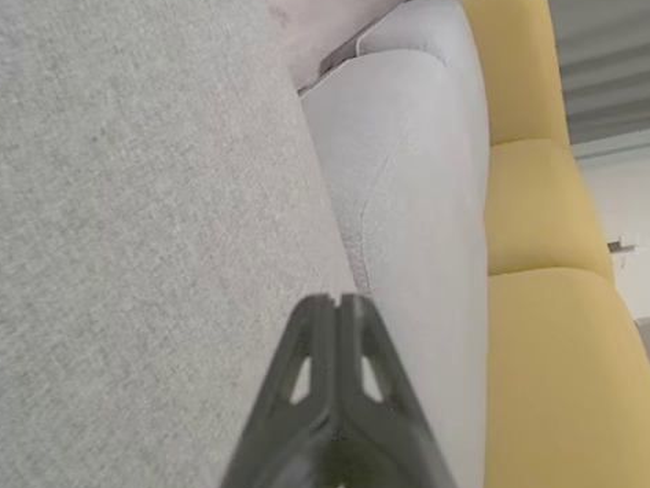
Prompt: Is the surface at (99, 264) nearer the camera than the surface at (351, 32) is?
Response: yes

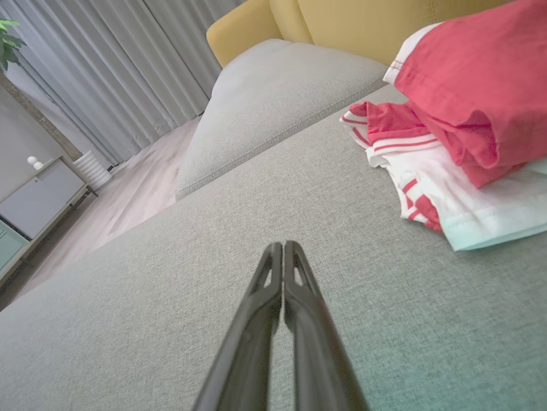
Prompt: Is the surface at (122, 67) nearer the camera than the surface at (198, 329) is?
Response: no

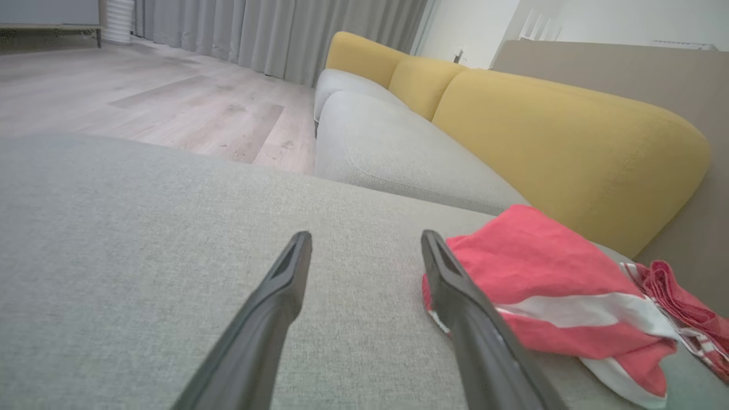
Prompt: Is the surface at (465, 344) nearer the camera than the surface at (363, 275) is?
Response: yes

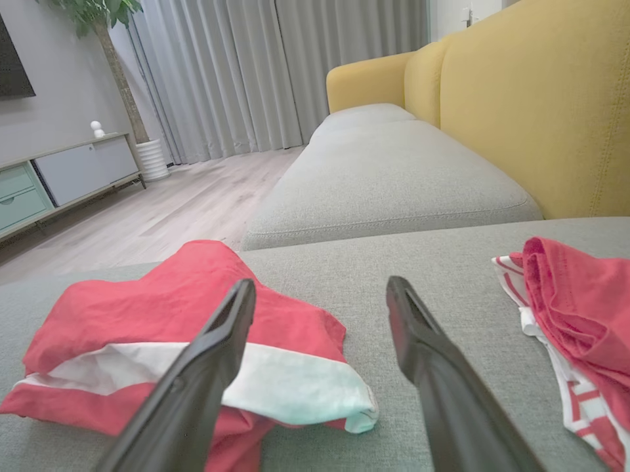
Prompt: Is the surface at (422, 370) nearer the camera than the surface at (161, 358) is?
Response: yes

